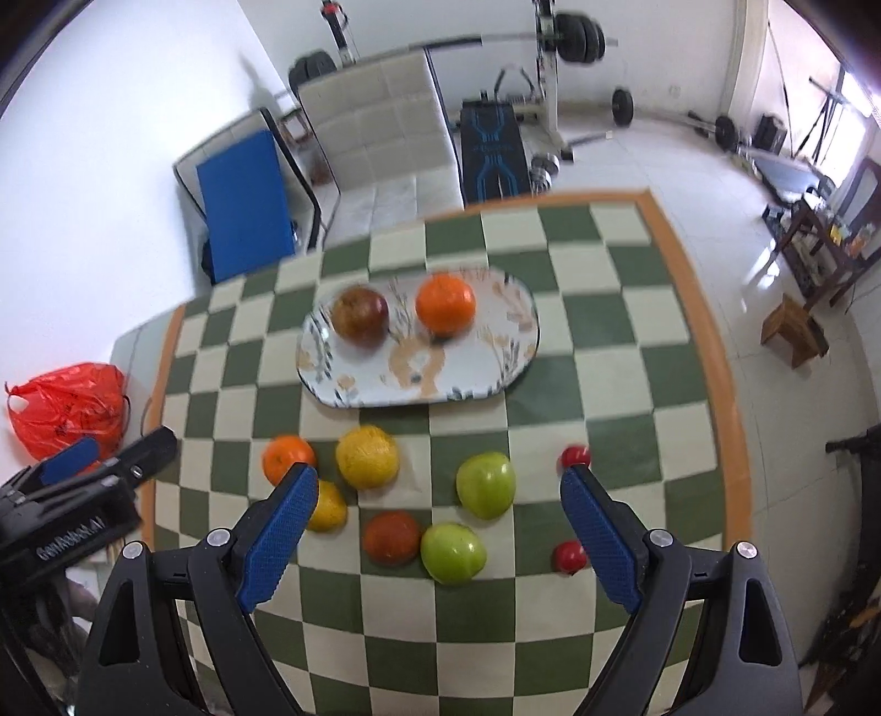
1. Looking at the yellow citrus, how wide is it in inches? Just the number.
2.4
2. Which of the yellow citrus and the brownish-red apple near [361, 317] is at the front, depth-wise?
yellow citrus
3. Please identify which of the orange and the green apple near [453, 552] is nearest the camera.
green apple
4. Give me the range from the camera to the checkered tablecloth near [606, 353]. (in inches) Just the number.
13.1
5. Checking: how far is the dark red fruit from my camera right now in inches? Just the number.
10.5
